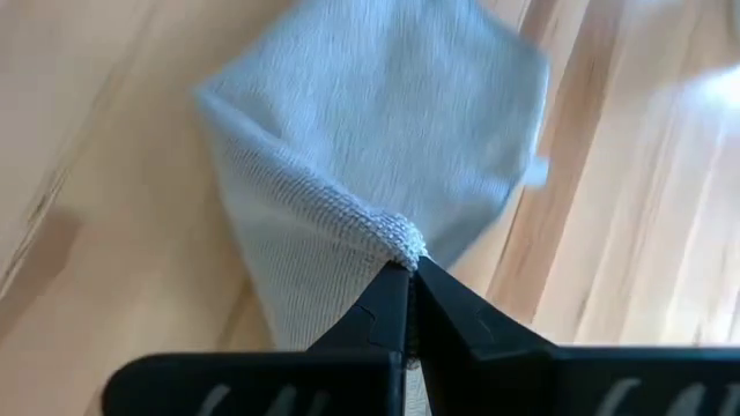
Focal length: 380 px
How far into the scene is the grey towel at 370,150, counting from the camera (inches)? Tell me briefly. About 8.0 inches from the camera.
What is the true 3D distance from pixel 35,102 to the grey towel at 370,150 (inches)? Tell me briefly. Roughly 5.7 inches in a straight line.
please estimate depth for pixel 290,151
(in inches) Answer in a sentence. It's roughly 7.0 inches from the lens.
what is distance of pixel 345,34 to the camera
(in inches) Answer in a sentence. It's roughly 7.7 inches from the lens.
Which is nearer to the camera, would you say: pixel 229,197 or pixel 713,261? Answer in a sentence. Pixel 229,197 sits closer.
